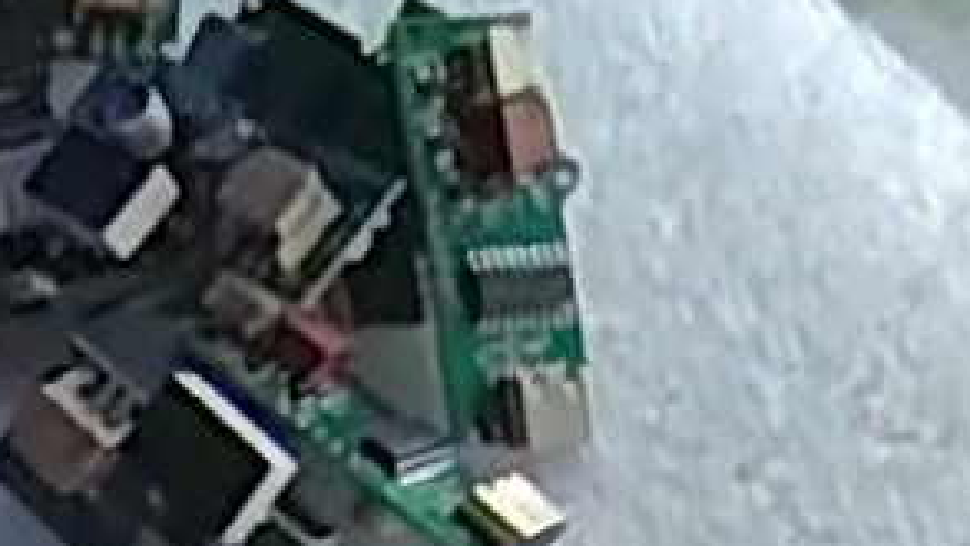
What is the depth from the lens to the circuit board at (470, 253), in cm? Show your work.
Opposite edges: (458, 15), (541, 456)
True span across the view: about 3.9 cm
Span in the image = sqrt((541 - 458)^2 + (456 - 15)^2) = 449 px
Focal length: about 2550 px
Depth = focal length * true span / span in the image = 2550 * 3.9 / 449 = 22.1 cm
